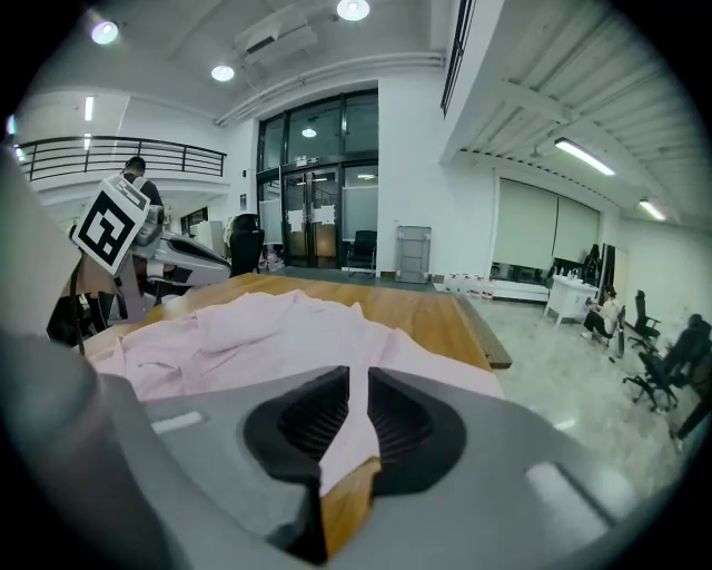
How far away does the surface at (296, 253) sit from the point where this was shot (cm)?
436.1 cm
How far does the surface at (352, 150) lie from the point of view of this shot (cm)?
322.8 cm
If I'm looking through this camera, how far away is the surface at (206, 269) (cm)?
16.5 cm
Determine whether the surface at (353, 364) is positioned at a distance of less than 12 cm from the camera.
nope
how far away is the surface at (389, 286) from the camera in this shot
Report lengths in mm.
3067 mm
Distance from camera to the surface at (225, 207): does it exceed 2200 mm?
yep
